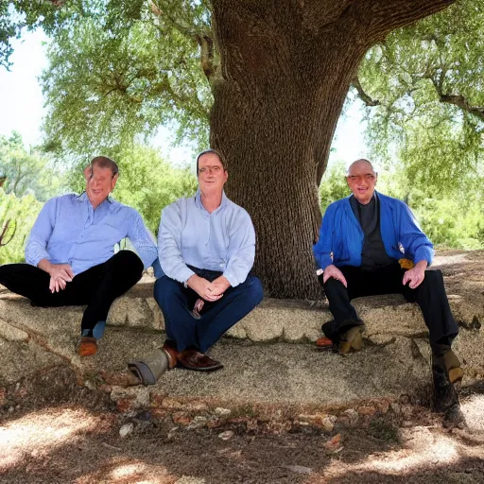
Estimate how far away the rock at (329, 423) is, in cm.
351.0
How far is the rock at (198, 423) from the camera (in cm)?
352.1
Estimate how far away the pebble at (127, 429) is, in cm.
344.7
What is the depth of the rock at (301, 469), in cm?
294.5
